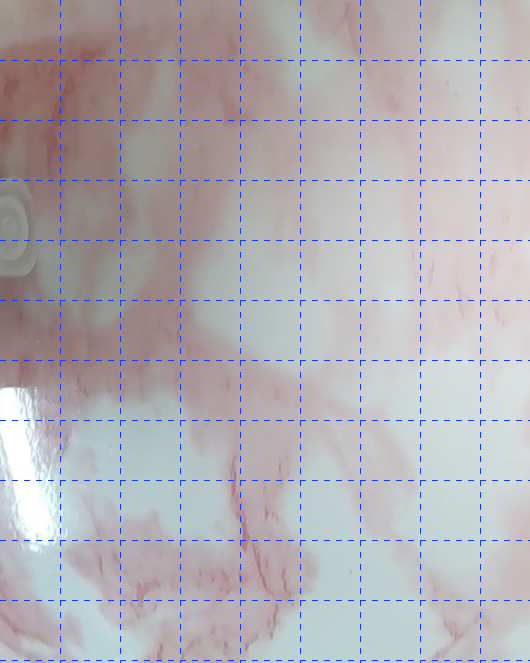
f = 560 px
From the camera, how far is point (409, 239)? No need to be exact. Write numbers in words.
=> Eight centimetres
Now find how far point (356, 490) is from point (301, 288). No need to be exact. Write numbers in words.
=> Three centimetres
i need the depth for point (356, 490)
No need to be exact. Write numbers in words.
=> Nine centimetres
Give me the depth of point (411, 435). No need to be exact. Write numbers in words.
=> Eight centimetres
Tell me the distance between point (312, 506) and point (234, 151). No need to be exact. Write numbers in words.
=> Six centimetres
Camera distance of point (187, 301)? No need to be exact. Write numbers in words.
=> Eight centimetres
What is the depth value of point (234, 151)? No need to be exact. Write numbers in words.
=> Eight centimetres
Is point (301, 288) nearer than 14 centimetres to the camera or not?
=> Yep
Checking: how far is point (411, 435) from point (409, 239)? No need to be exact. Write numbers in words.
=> Three centimetres
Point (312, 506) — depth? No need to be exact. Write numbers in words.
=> Nine centimetres
